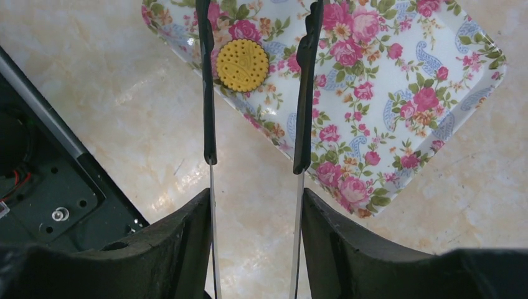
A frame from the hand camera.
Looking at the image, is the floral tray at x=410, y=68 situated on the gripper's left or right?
right
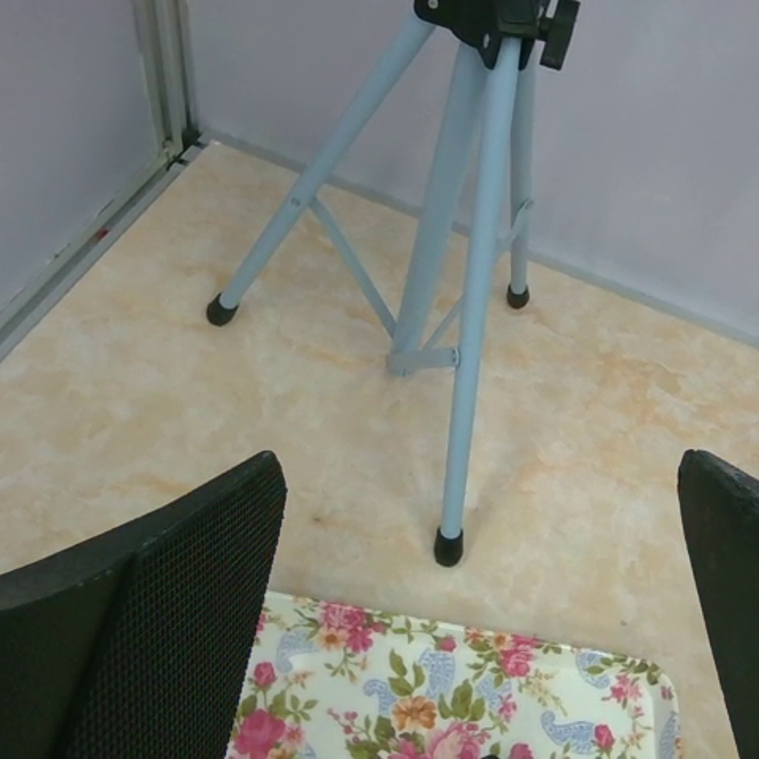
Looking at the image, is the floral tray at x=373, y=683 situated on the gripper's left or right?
left
